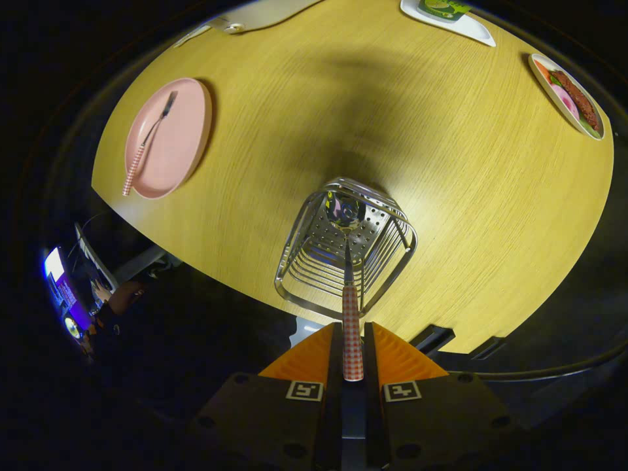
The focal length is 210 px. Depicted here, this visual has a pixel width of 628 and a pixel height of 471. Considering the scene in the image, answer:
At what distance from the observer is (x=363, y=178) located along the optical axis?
0.205m

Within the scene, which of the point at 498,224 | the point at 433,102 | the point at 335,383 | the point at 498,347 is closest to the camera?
the point at 335,383

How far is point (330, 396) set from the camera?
61 millimetres

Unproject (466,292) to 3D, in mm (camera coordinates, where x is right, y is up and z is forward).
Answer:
(205, -91, 229)

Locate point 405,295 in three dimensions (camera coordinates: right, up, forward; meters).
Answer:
(0.118, -0.090, 0.251)

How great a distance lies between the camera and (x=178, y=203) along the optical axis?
27.3 centimetres

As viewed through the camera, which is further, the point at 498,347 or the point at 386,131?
the point at 498,347

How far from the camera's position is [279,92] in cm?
18.4

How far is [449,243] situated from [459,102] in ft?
0.619

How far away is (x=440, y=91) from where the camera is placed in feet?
0.469

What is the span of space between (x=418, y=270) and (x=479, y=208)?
0.113m

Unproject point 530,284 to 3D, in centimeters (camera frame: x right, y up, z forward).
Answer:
(33.0, -8.6, 19.6)

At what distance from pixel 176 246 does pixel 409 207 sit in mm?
356

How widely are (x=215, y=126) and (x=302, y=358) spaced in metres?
0.284

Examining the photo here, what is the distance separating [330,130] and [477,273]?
0.268 metres

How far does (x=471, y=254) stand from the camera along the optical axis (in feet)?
0.681

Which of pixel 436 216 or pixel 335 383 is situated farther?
pixel 436 216

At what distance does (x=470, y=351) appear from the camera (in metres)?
0.275

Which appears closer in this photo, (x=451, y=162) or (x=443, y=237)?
(x=451, y=162)

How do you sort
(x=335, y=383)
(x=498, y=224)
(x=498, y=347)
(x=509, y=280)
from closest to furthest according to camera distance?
(x=335, y=383), (x=498, y=224), (x=509, y=280), (x=498, y=347)

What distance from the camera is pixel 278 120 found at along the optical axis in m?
0.198

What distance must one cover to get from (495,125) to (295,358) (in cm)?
29.8

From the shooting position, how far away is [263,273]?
286mm
